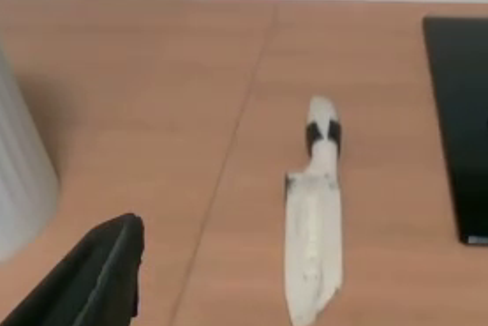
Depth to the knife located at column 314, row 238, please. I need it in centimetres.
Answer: Its depth is about 39.1 centimetres.
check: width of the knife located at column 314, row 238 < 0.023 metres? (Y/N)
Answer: N
